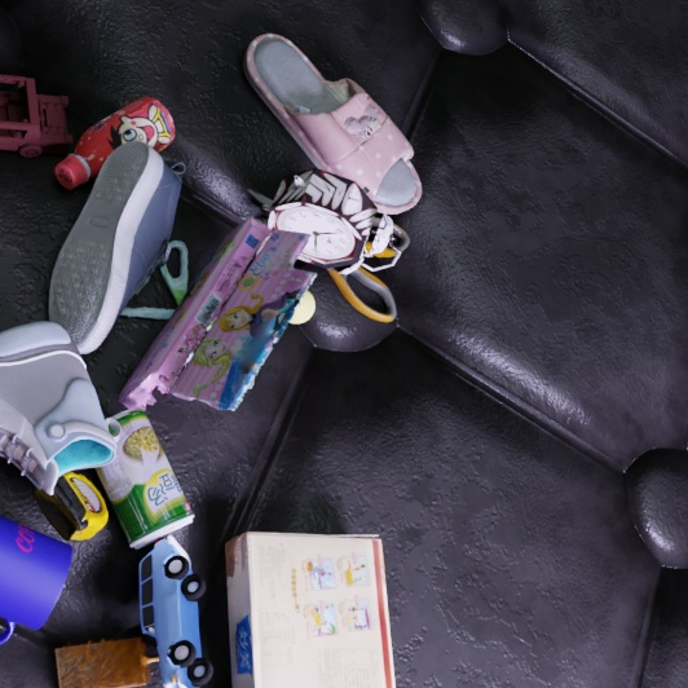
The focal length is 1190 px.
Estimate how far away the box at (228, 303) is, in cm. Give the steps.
Opposite edges: (259, 219), (135, 409)
Real size across the line of sight ≈ 22.4 cm
Apparent size = √((259 - 135)² + (409 - 219)²) = 227 px
Distance = focal length × real size / apparent size = 1190 × 22.4 / 227 = 117.4 cm
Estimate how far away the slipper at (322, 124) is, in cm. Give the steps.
Opposite edges: (255, 36), (414, 207)
Real size across the line of sight ≈ 27.6 cm
Apparent size = √((414 - 255)² + (207 - 36)²) = 233 px
Distance = focal length × real size / apparent size = 1190 × 27.6 / 233 = 141.0 cm
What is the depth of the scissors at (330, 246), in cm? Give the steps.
Opposite edges: (255, 191), (387, 323)
Real size across the line of sight ≈ 21.3 cm
Apparent size = √((387 - 255)² + (323 - 191)²) = 187 px
Distance = focal length × real size / apparent size = 1190 × 21.3 / 187 = 135.5 cm
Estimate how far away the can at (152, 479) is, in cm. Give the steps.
Opposite edges: (110, 417), (166, 536)
Real size across the line of sight ≈ 12.5 cm
Apparent size = √((166 - 110)² + (536 - 417)²) = 132 px
Distance = focal length × real size / apparent size = 1190 × 12.5 / 132 = 112.7 cm
